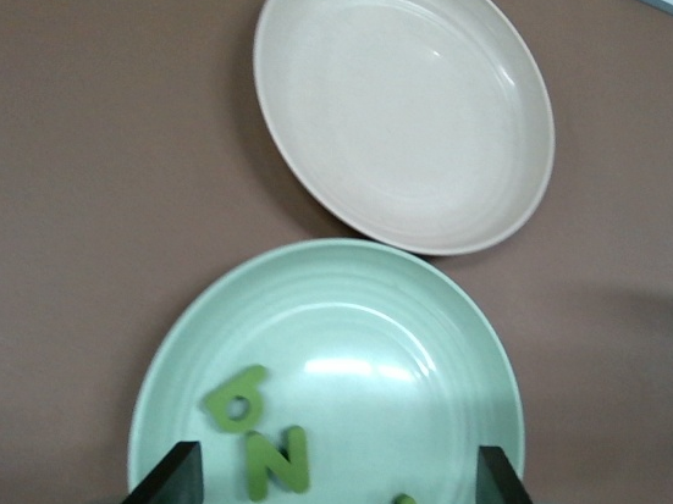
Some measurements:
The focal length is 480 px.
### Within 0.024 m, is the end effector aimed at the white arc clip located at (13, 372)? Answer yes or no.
I'd need a view that shows the white arc clip, and this one doesn't.

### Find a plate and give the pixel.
(343, 309)

